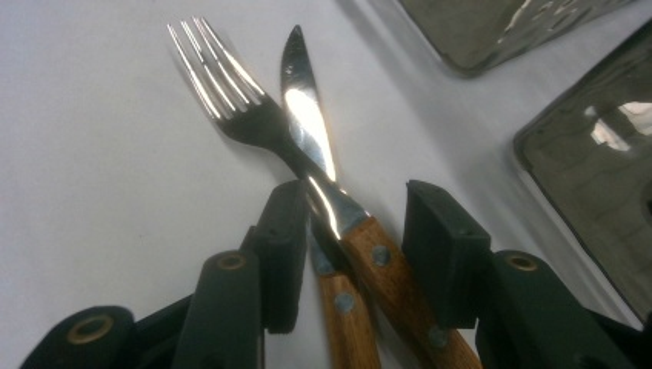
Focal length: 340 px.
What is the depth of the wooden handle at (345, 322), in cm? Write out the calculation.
True size ≈ 1.3 cm
Edge pixels: (328, 326), (369, 318)
Size in pixels = √((369 - 328)² + (326 - 318)²) = 42 px
Depth = focal length × true size / size in pixels = 340 × 1.3 / 42 = 10.5 cm
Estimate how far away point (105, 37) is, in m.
0.145
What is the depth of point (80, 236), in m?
0.118
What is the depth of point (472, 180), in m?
0.128
